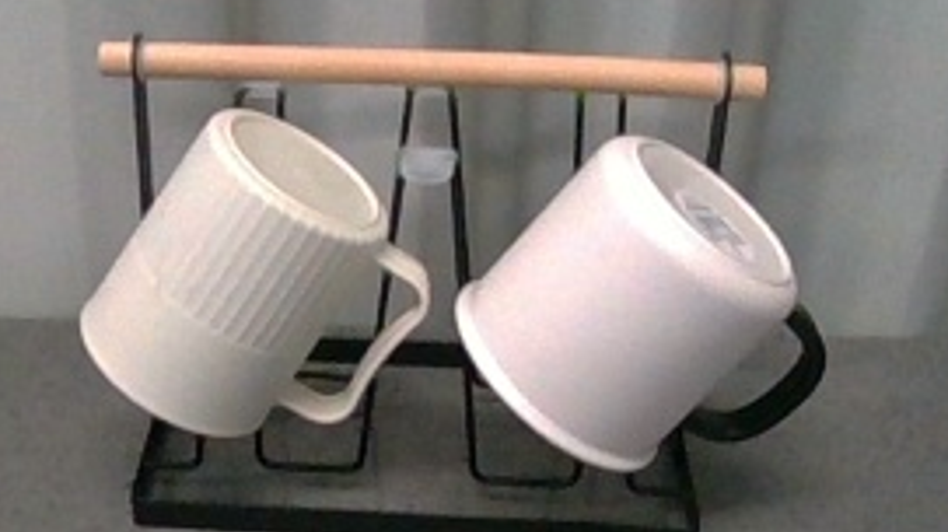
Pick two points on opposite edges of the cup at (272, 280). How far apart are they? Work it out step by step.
True size ≈ 11.9 cm
Endpoints: (172, 424), (351, 169)
Apparent size = √((351 − 172)² + (424 − 169)²) = 312 px
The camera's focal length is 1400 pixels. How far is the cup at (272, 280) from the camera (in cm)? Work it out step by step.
Depth = focal length × true size / apparent size = 1400 × 11.9 / 312 = 53.4 cm
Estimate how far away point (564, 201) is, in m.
0.495
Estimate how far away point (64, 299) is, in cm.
71.8
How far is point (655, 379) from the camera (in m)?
0.478
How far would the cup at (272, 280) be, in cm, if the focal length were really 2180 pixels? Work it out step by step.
Depth = focal length × true size / apparent size = 2180 × 11.9 / 312 = 83.1 cm
